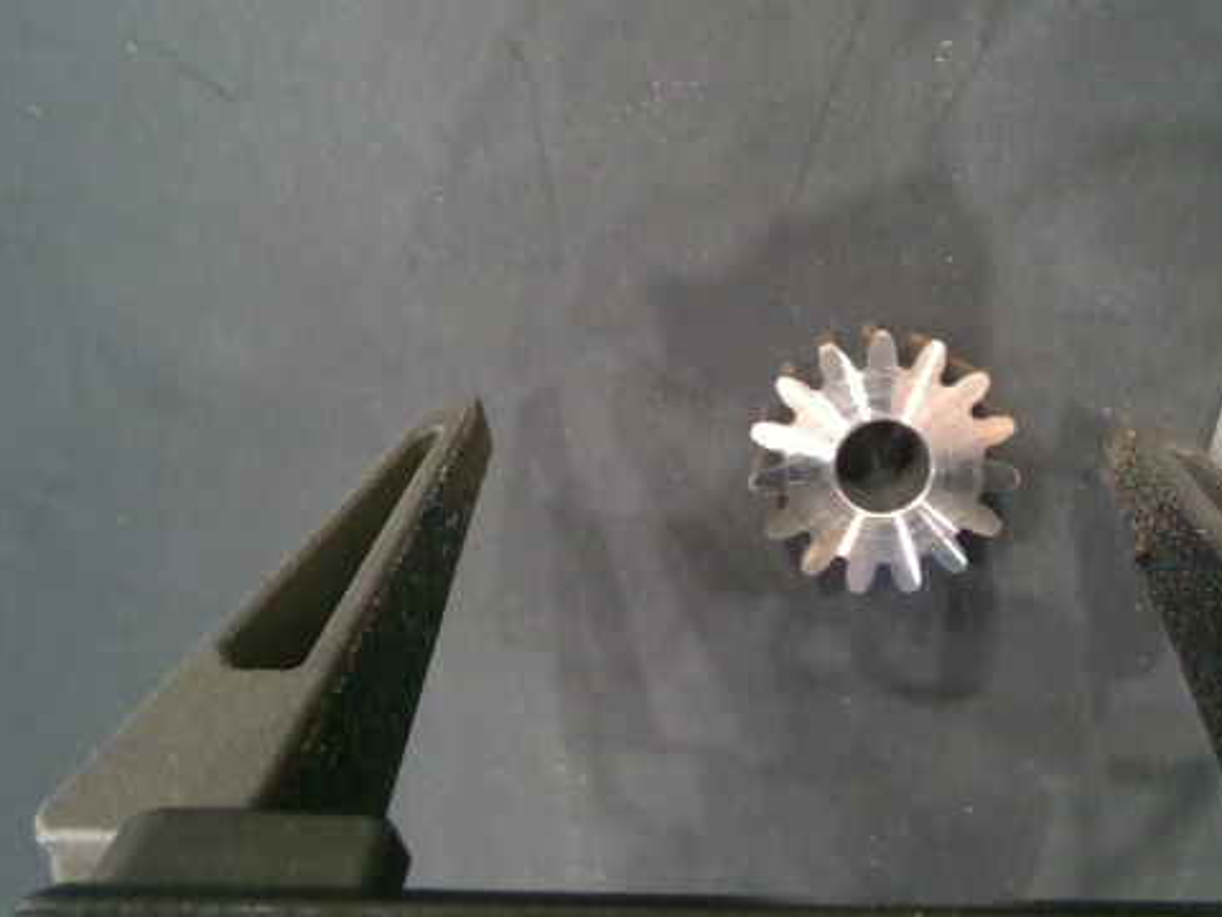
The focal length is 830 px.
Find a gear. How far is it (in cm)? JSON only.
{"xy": [877, 469], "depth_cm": 13.7}
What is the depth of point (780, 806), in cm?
17.3
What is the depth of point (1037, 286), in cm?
14.8
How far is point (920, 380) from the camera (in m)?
0.128
